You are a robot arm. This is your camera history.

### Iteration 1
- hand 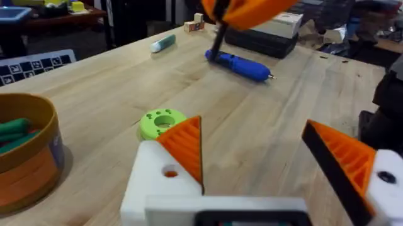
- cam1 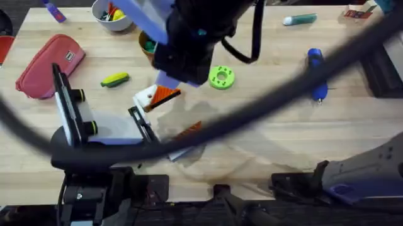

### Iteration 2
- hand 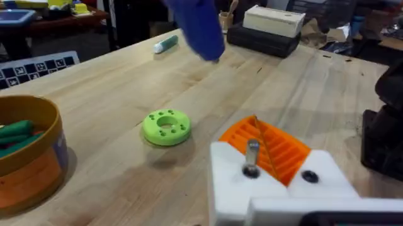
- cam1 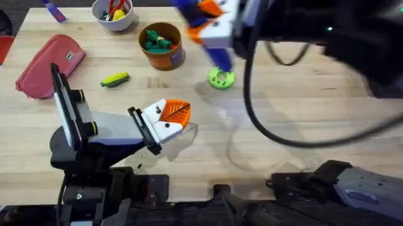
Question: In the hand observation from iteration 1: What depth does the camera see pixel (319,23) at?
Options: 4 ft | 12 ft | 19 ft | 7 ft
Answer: 4 ft

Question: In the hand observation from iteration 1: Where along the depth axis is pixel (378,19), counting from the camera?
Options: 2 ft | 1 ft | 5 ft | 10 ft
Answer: 5 ft

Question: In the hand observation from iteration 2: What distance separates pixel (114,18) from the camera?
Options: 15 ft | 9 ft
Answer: 9 ft

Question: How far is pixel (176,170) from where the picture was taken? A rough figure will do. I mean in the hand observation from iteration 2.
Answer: 1 ft

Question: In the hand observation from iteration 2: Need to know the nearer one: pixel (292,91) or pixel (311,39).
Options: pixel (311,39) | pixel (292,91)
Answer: pixel (292,91)

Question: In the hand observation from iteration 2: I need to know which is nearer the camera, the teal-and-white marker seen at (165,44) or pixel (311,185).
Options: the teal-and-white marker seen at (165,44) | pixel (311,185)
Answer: pixel (311,185)

